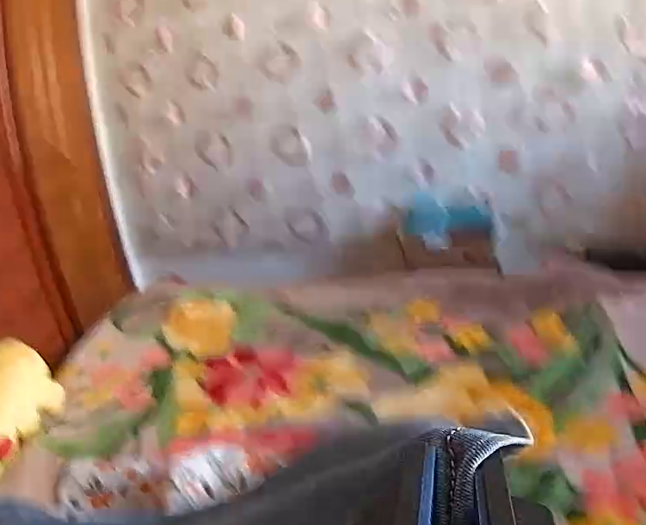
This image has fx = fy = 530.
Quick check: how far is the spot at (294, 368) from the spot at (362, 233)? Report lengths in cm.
about 91.5 centimeters
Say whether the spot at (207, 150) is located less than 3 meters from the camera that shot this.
yes
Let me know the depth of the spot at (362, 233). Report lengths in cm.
about 194.1 centimeters
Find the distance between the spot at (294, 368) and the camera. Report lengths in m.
about 1.110 meters
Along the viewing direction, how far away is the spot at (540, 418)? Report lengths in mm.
about 840 millimeters
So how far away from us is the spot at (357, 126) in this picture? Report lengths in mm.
about 1801 millimeters
